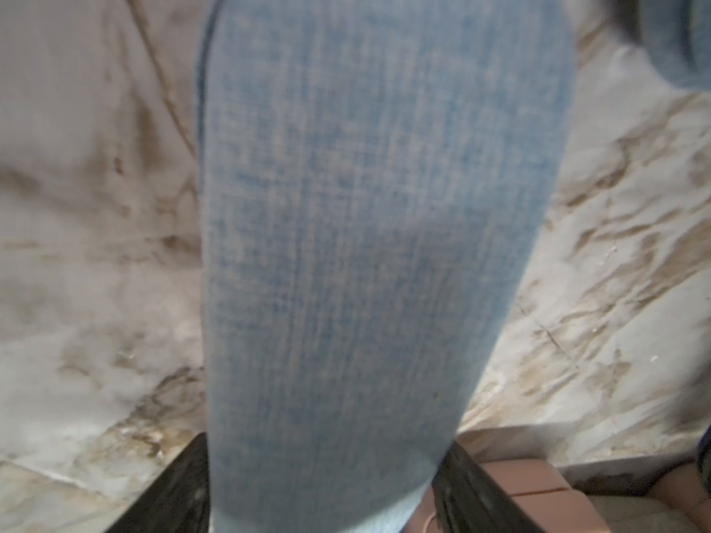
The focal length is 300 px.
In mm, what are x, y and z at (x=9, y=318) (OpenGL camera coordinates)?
(-85, -12, -64)

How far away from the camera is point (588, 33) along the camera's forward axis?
6.8cm

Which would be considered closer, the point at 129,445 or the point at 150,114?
the point at 150,114

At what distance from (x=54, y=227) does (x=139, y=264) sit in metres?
0.02

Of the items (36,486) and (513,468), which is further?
(513,468)

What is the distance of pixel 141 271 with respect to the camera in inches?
2.63

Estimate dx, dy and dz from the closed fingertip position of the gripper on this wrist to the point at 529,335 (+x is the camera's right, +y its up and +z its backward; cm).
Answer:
(6.7, 3.2, -1.1)

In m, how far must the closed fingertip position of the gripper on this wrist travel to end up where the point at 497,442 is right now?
0.08

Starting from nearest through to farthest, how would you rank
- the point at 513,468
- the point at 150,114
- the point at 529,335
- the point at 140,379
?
the point at 150,114
the point at 140,379
the point at 529,335
the point at 513,468

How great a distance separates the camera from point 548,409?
124 millimetres

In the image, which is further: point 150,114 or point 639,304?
point 639,304

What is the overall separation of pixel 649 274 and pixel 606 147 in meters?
0.05

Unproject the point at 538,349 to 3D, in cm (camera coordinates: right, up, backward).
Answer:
(6.1, -2.7, -10.8)

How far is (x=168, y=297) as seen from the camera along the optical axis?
0.233 feet

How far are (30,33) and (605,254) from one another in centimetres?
14.1

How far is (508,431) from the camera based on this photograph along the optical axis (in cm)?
12.5

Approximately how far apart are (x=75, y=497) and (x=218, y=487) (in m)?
0.08

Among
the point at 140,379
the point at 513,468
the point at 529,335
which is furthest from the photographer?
the point at 513,468

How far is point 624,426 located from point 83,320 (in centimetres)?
20.4

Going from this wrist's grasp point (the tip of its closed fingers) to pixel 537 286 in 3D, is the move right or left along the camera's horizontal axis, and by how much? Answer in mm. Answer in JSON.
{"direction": "right", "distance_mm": 64}

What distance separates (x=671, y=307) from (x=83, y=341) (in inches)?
7.14

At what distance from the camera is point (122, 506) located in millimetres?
99

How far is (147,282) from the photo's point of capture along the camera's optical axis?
6.8cm

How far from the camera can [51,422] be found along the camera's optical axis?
78mm

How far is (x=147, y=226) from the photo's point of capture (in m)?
0.06

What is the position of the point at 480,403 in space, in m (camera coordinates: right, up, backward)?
(0.045, -0.047, -0.114)

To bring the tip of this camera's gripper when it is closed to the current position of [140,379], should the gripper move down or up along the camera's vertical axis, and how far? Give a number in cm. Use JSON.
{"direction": "up", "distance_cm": 2.2}
